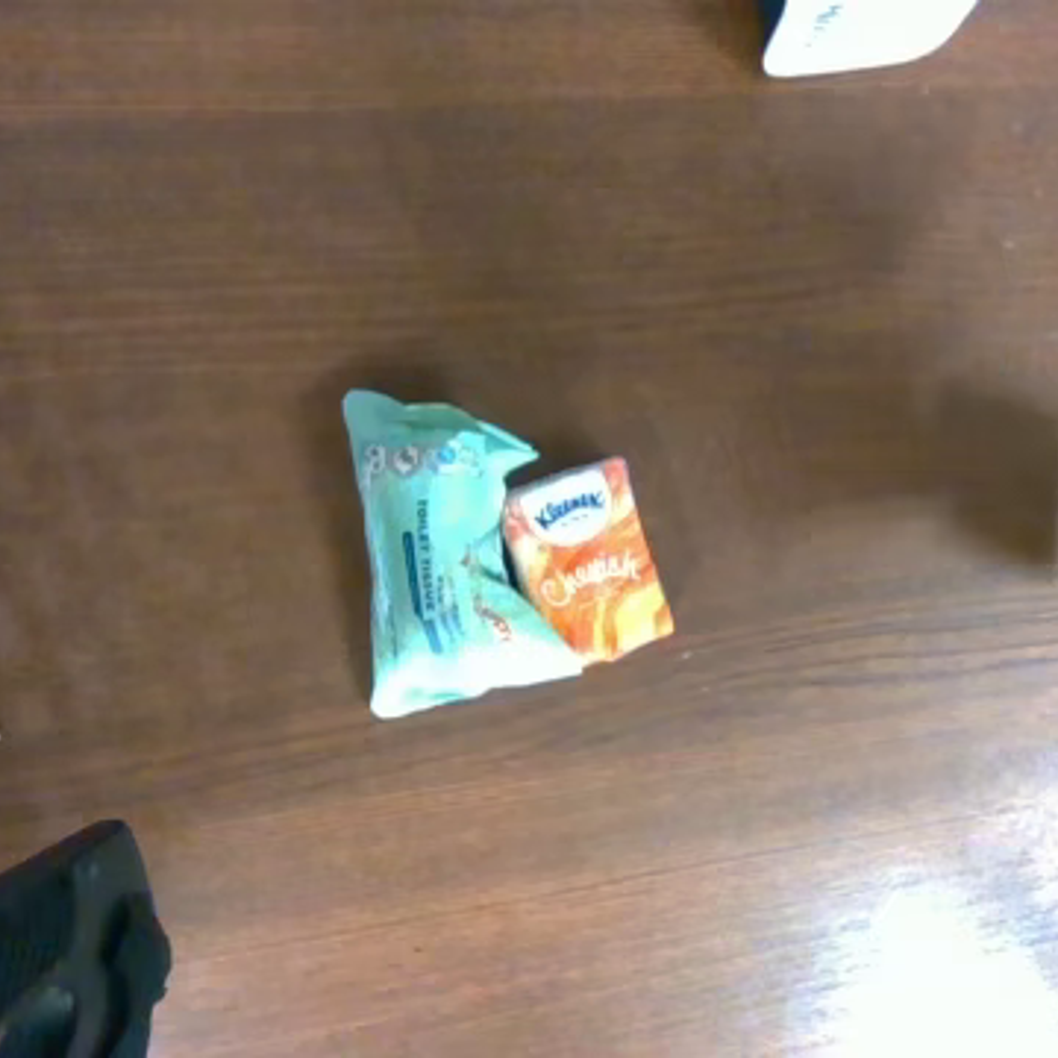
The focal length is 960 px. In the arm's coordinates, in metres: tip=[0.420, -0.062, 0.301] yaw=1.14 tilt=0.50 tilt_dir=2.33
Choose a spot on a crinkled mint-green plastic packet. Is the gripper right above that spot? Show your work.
Crinkled mint-green plastic packet: pixel (462, 636)
Where the gripper would land: (480, 623)
Error right in the picture ~ -0.006 m
Error up in the picture ~ -0.005 m
Picture right, in the arm's axes = (cos(yaw), sin(yaw)) = (cos(1.14), sin(1.14)) = (0.418, 0.909)
Picture up, in the arm's axes = (-sin(yaw), cos(yaw)) = (-0.909, 0.418)
Move = error right * picture right + error up * picture up = -0.006 * (0.418, 0.909) + (-0.005) * (-0.909, 0.418) = (0.002, -0.008) m
New position = tip + move = (0.420, -0.062) + (0.002, -0.008) = (0.422, -0.070) m
Length of the move = sqrt(0.002**2 + (-0.008)**2) = 0.008 m
Lined up (within 0.02 m)? 0.008 < 0.02, so yes
